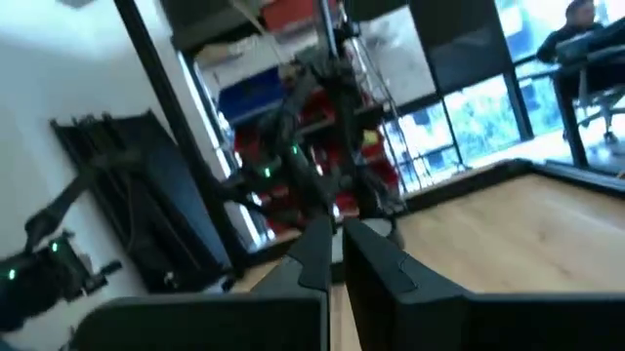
[request] Depth reading at the point at (x=554, y=71) in m? Leave out the unit.
[reply] 2.19
[request] Tell me the distance between the camera and the point at (x=107, y=219). (in m) Leave out the unit.
[reply] 1.64
[request] What's the spatial distance between the point at (x=518, y=195) and the point at (x=583, y=128) in m? Leave out the unit.
[reply] 2.67
[request] 1.4 m: is the point at (x=583, y=128) farther than that from the camera? True or false?
[reply] true
[request] What depth would a depth sensor at the camera report for the point at (x=513, y=15) in m? Leave out the unit.
[reply] 2.89
[request] Tell me whether the point at (x=518, y=195) is closer to the camera than the point at (x=556, y=129). True or false?
[reply] true
[request] How long would a straight line from the point at (x=556, y=129) to the point at (x=513, y=15) be in m? Leave out the unit.
[reply] 1.17
